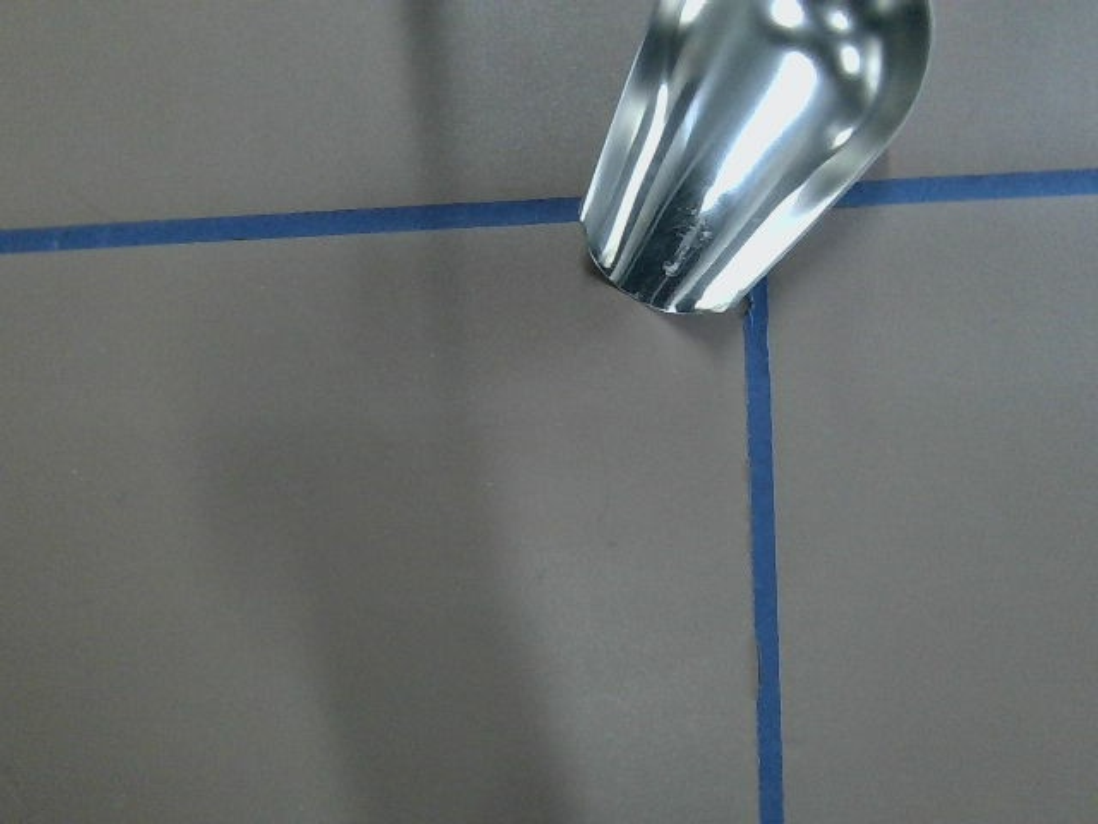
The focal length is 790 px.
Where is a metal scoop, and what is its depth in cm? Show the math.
Position in the image: (760, 103)
Opposite edges: (624, 93), (856, 177)
Span in pixels = sqrt((856 - 624)^2 + (177 - 93)^2) = 247 px
True span ≈ 9.1 cm
Distance from the camera = focal length * true span / span in pixels = 790 * 9.1 / 247 = 29.1 cm
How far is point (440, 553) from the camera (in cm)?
33.3
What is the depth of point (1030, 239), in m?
0.32
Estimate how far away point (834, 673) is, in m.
0.33
